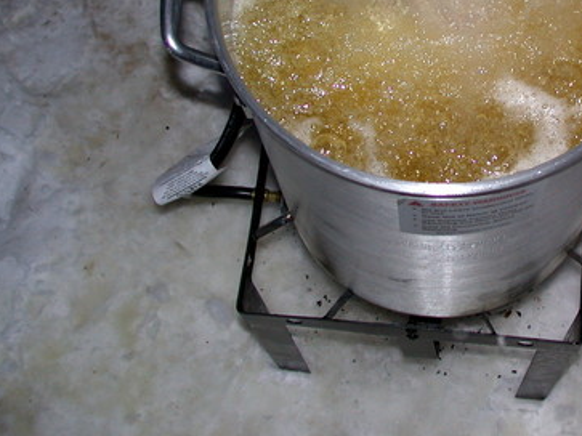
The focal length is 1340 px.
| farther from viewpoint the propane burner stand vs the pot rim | propane burner stand |
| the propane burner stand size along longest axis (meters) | 0.37 |
